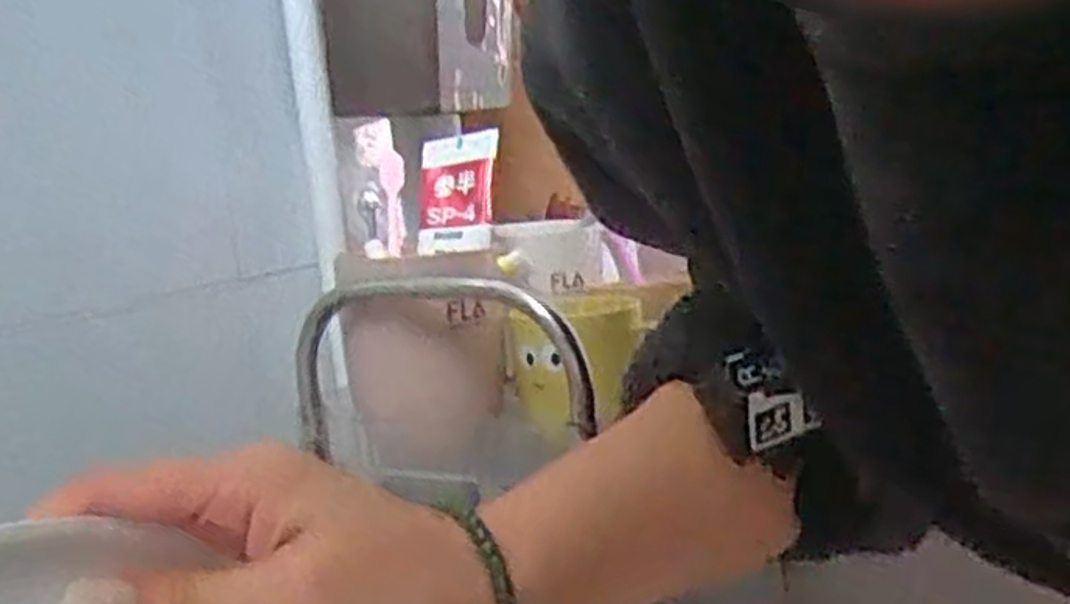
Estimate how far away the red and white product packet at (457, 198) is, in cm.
59.2
